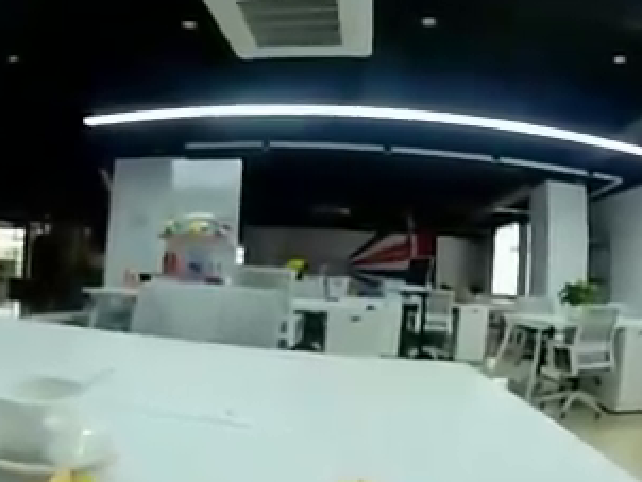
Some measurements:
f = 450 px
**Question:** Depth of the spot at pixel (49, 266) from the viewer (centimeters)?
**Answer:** ~463.4 centimeters

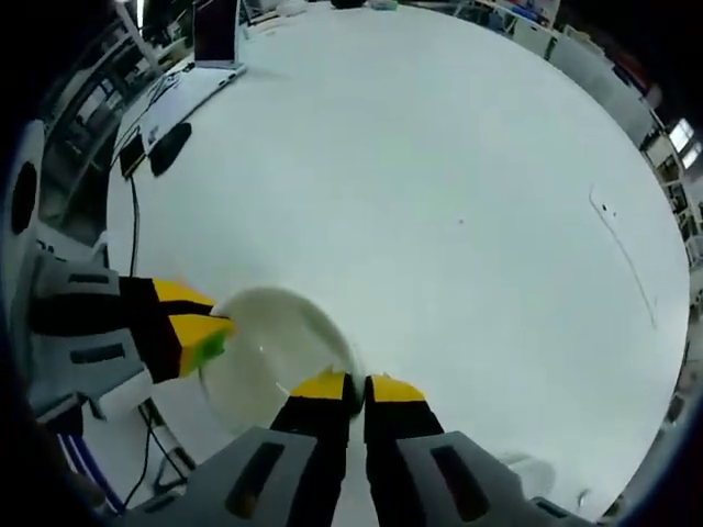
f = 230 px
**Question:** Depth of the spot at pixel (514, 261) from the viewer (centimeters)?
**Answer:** ~17.0 centimeters

